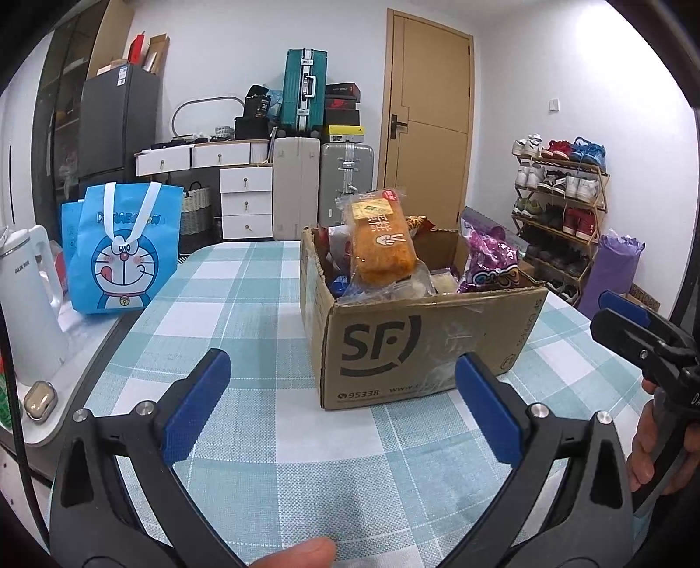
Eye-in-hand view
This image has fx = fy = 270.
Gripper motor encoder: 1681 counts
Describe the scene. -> An open cardboard box full of packaged snacks sits on a table with a checked cloth. Behind it are suitcases, white drawers, a closed wooden door and a rack of shoes. A gripper's two blue-padded jaws reach in from the bottom of the view.
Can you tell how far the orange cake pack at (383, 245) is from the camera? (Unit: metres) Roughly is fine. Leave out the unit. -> 0.21
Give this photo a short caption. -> Box of snacks on a table
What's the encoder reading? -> 1681 counts
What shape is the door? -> A tall rectangle
